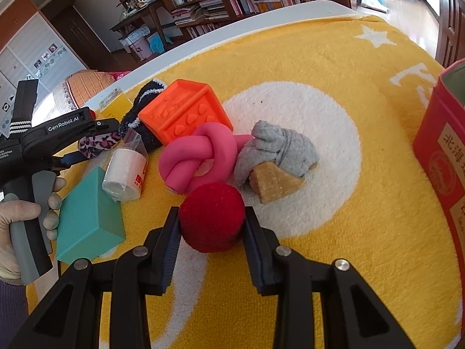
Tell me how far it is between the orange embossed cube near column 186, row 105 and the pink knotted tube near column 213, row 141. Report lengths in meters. 0.035m
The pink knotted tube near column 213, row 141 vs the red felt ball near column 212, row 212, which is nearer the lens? The red felt ball
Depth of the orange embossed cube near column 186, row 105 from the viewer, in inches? 5.6in
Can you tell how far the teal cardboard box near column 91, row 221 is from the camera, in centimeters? 14.8cm
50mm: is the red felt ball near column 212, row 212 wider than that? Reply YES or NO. NO
